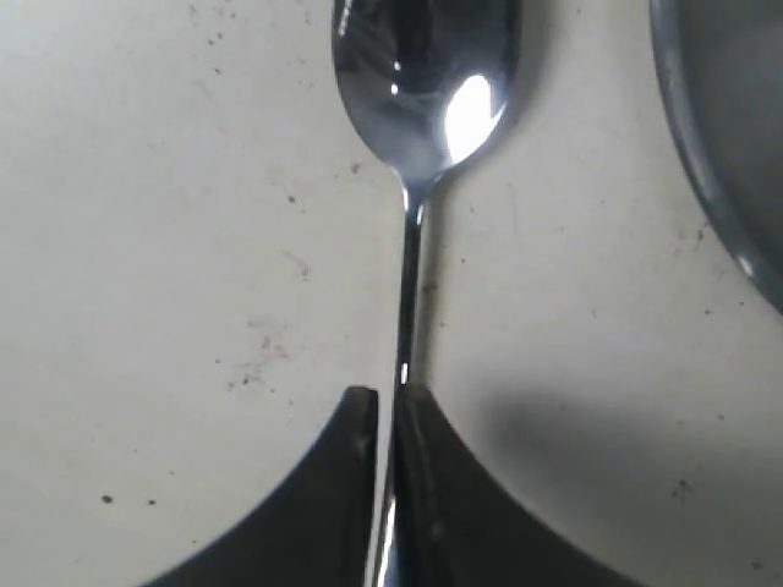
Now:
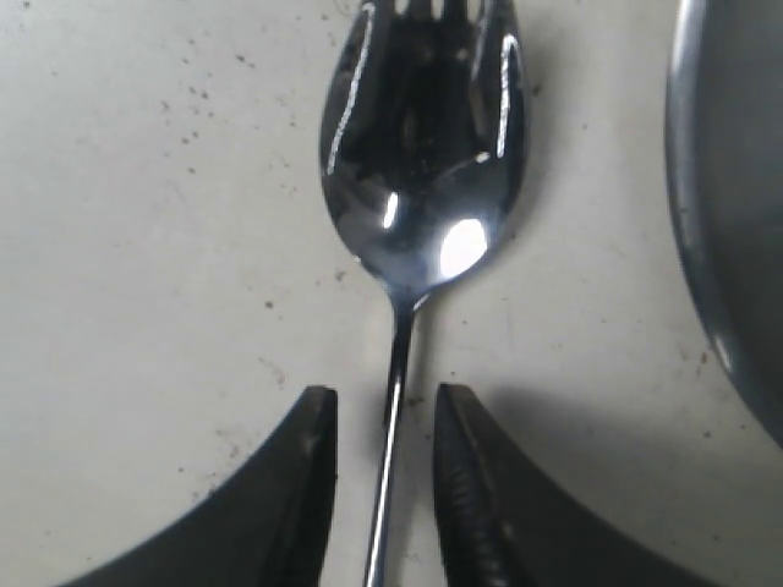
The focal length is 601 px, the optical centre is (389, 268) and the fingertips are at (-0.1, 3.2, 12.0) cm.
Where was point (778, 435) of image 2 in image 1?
[779, 305]
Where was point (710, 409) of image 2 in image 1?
[708, 286]
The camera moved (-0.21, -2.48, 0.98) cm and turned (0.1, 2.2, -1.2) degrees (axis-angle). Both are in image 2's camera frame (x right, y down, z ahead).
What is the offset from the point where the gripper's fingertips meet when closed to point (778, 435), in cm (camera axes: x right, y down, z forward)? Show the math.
Match in image 1: (779, 305)
Lens distortion: small
Without the rotation = (779, 305) rotated by (-0.1, -2.2, 1.2) degrees = (746, 313)
Shift in y = 313 - 435 = -122 px
Pixels from centre = 313 - 268 = 45 px
Depth = (focal length · move down - pixels from centre · move ahead) / shift = (601 · (-2.48) - 45 · 0.98) / (-122) = (-1490.48 - 44.1) / (-122) = -1534.58 / (-122) = 12.6 cm
Right of the camera = (x - centre x) · depth / focal length = (778 - 389) · 12.6 / 601 = 8.2 cm
Down from the camera = (y - centre y) · depth / focal length = (435 - 268) · 12.6 / 601 = 3.5 cm
Offset = (right, down, depth) - fingertips = (8.2, 3.5, 12.6) - (-0.1, 3.2, 12.0) = (8.3, 0.3, 0.6) cm
Between the fingers? no
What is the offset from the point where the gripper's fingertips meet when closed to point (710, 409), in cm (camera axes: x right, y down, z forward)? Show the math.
Match in image 1: (708, 286)
Lens distortion: small
Without the rotation = (708, 286) rotated by (-0.1, -2.2, 1.2) degrees = (679, 293)
Shift in y = 293 - 409 = -116 px
Pixels from centre = 293 - 268 = 25 px
Depth = (focal length · move down - pixels from centre · move ahead) / shift = (601 · (-2.48) - 25 · 0.98) / (-116) = (-1490.48 - 24.5) / (-116) = -1514.98 / (-116) = 13.1 cm
Right of the camera ≈ 6.9 cm
Down from the camera ≈ 3.0 cm
Offset = (right, down, depth) - fingertips = (6.9, 3.0, 13.1) - (-0.1, 3.2, 12.0) = (7.0, -0.2, 1.1) cm
Between the fingers? no
